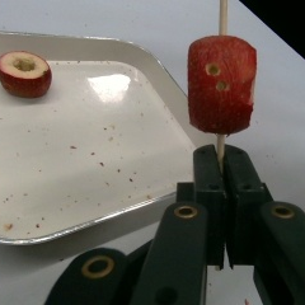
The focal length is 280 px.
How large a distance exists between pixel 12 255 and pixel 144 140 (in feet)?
0.33

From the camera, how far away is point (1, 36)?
0.20 metres

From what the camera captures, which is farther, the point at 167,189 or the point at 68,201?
the point at 167,189

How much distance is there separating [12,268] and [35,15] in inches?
8.61

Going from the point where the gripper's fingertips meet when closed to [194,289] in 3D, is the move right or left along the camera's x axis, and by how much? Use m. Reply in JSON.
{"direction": "left", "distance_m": 0.018}

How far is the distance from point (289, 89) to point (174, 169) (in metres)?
0.24

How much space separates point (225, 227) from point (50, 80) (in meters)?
0.16

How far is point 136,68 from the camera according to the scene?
24.8 centimetres

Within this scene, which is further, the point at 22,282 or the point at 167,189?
the point at 167,189

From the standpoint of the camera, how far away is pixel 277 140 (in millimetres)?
251

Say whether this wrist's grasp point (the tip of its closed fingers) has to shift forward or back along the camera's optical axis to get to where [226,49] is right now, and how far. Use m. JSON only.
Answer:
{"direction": "back", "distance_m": 0.043}

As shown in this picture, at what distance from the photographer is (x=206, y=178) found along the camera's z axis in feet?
0.26

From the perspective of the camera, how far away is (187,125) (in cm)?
21.2

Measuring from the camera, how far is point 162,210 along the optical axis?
165 millimetres

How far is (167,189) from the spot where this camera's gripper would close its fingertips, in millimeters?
65

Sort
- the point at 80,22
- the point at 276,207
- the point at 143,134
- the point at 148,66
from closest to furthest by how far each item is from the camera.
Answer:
1. the point at 276,207
2. the point at 143,134
3. the point at 148,66
4. the point at 80,22

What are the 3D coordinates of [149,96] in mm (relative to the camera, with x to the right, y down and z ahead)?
(-2, -46, 229)

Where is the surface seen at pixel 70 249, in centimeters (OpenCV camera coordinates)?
(-3.8, 4.6, 13.7)

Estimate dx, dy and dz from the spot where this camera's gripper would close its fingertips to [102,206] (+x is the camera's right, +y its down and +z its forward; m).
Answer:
(-0.051, 0.021, 0.042)

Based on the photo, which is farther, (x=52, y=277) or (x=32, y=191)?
(x=32, y=191)

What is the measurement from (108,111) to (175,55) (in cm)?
13.1

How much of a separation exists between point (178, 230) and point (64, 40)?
198 millimetres

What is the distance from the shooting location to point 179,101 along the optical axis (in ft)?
0.72

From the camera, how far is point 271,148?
240 mm

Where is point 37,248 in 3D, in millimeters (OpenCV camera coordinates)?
(-52, 44, 134)

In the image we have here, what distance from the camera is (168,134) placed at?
0.21 meters

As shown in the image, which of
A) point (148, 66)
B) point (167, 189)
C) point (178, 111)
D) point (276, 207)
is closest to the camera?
point (276, 207)
